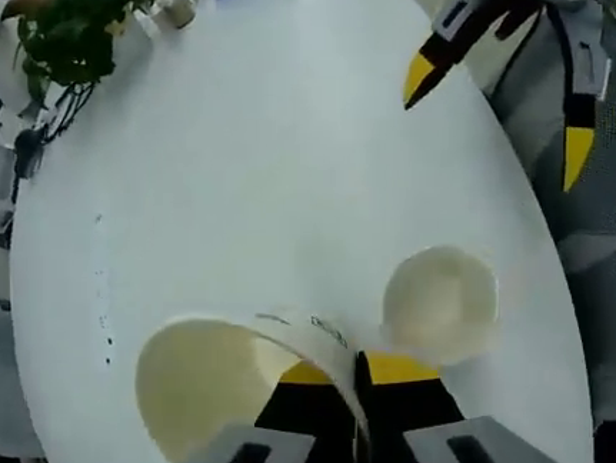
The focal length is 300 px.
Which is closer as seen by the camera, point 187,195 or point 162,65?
point 187,195

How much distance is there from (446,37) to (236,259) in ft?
0.981

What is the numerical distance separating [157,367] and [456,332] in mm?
171

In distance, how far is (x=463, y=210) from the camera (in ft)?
0.907

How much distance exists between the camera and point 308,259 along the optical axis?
12.25 inches

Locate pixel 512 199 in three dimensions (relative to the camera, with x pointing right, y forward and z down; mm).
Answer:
(212, 263, -31)

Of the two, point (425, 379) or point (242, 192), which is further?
point (242, 192)

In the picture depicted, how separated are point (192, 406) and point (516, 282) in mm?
291

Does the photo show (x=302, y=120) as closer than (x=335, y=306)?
No

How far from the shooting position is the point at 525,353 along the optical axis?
0.227 meters

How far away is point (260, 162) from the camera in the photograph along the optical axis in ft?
1.162

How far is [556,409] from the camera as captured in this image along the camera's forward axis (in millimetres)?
198

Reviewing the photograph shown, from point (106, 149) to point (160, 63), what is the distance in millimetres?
197

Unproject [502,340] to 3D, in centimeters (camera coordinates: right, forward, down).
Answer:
(18.5, 23.8, 11.3)

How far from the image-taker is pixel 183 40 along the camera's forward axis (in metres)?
0.486

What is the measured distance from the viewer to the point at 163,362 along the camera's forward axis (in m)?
0.111

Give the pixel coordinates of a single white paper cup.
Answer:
(215,382)

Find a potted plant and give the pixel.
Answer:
(75, 10)

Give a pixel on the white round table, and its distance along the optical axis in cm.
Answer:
[289, 152], 34.6 cm

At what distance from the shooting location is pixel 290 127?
35.4 centimetres
